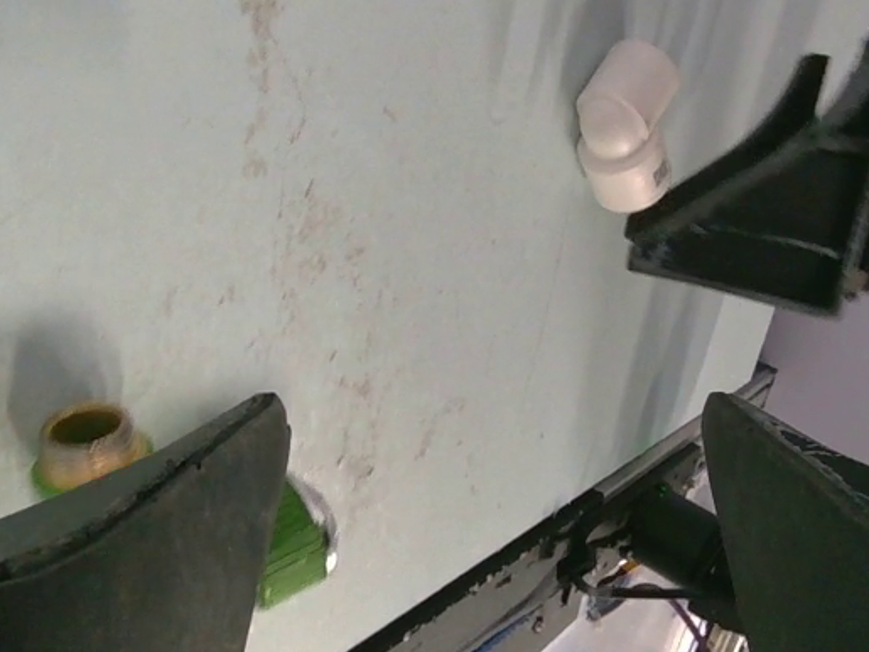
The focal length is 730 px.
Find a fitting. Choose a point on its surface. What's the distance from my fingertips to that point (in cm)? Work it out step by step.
Where the fingertips would meet: at (489, 405), depth: about 14.9 cm
Fitting: at (625, 124), depth: about 30.9 cm
Forward = object depth - fingertip depth = 30.9 - 14.9 = 16.0 cm
Right of the fingertips: about 5.5 cm
Down from the fingertips: about -10.1 cm
Total distance = sqrt(forward^2 + right^2 + down^2) = sqrt(16.0^2 + 5.5^2 + (-10.1)^2) = 19.7 cm
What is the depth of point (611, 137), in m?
0.311
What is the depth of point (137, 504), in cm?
8.8
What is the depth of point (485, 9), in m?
0.249
